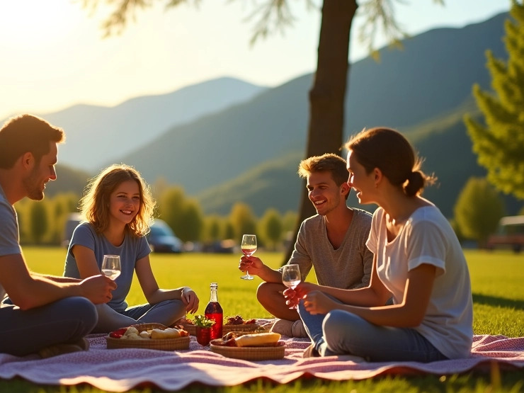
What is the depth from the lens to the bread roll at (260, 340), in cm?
553.5
